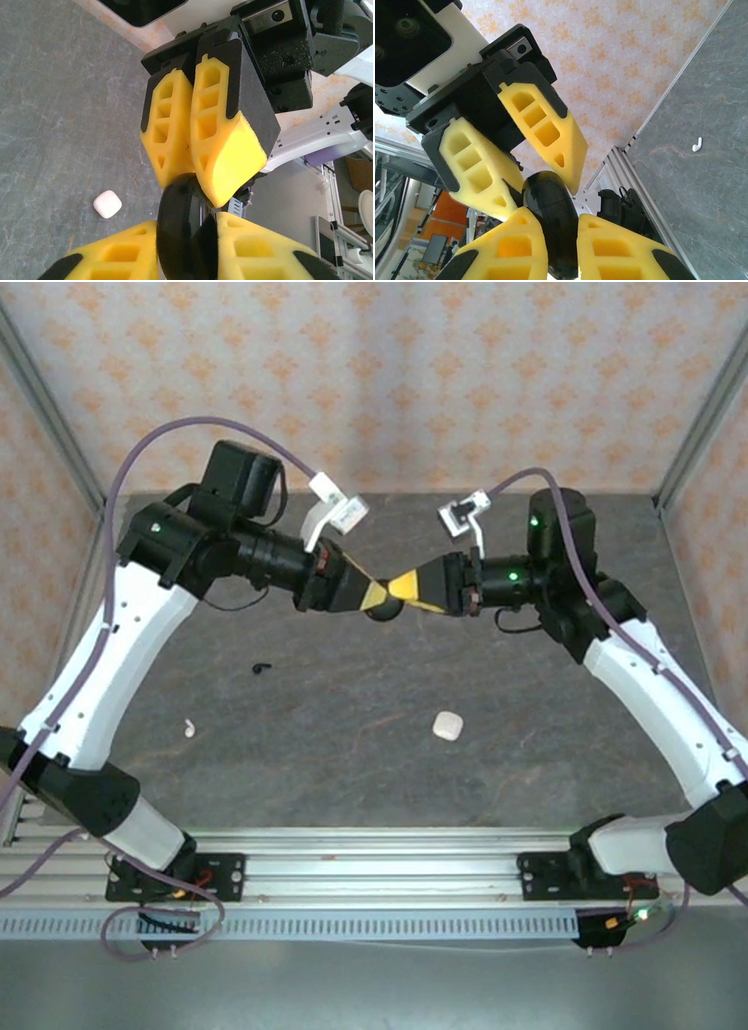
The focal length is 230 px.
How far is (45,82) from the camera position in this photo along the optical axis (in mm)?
490

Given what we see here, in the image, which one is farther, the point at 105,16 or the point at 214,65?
the point at 105,16

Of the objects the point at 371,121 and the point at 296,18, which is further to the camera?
the point at 371,121

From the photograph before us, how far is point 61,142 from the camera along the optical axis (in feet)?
1.478

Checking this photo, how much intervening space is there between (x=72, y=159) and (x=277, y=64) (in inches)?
16.73

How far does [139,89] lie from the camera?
620mm

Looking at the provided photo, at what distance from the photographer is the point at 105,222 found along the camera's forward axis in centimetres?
42.7

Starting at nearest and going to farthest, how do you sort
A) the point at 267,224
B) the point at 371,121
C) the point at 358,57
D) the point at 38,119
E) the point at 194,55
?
1. the point at 194,55
2. the point at 358,57
3. the point at 371,121
4. the point at 38,119
5. the point at 267,224

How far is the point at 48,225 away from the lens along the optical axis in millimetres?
379

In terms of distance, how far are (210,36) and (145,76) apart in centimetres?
56.7

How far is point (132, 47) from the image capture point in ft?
2.234

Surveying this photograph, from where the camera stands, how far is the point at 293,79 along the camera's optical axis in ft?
0.424

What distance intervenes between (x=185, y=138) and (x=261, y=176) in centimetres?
41.5

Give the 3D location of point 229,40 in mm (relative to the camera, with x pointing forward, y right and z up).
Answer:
(105, 21, 46)

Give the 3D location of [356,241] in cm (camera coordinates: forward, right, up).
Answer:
(78.7, 59.7, -35.1)

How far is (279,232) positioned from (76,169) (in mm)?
563

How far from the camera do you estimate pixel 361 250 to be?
79.8 cm

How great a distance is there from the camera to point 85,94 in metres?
0.527

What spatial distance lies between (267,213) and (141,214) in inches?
15.34

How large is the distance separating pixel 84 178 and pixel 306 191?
2.406ft

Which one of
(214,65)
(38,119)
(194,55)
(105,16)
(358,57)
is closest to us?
(214,65)

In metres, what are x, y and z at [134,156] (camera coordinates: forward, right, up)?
(0.520, -0.111, -0.036)
